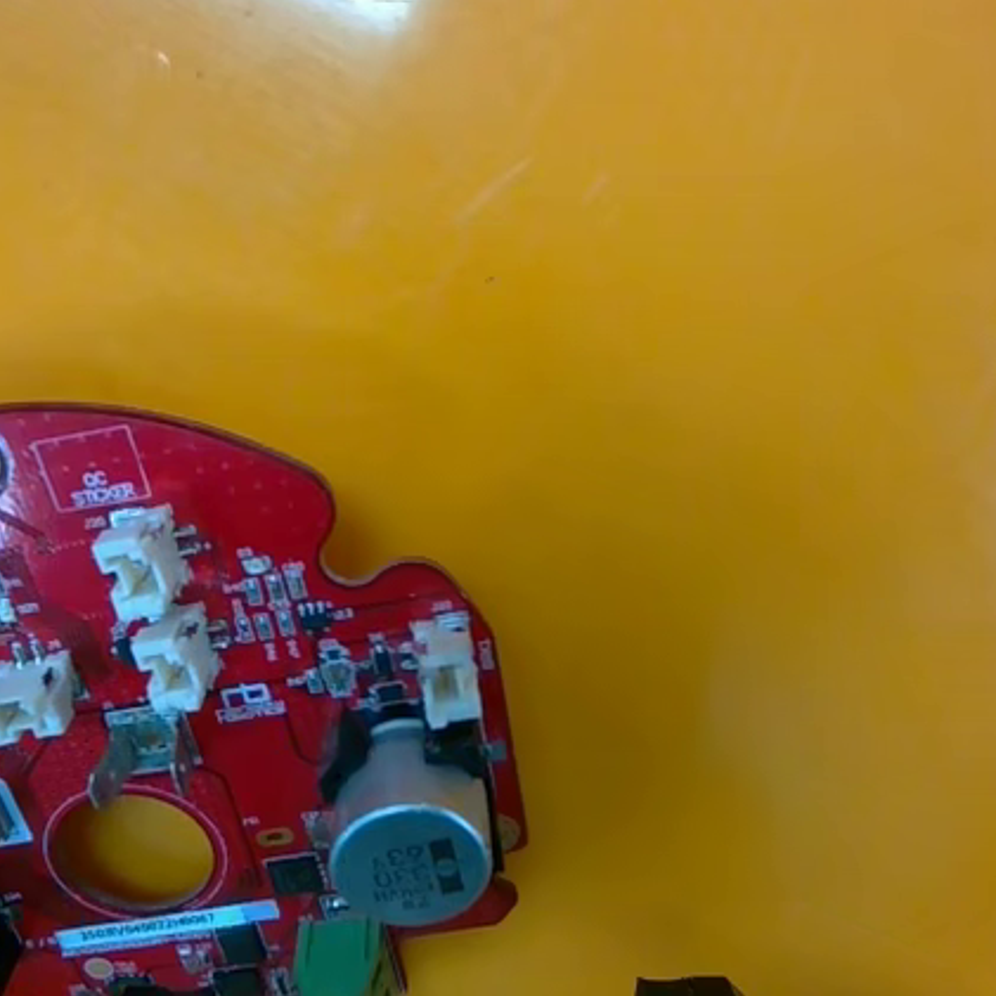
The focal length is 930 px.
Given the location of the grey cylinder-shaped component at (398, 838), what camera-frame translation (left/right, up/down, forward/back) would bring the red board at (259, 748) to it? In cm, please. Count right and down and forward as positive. 1.6, 0.6, -1.4
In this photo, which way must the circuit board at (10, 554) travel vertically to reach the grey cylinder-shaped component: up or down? down
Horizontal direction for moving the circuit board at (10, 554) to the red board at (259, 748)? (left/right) right
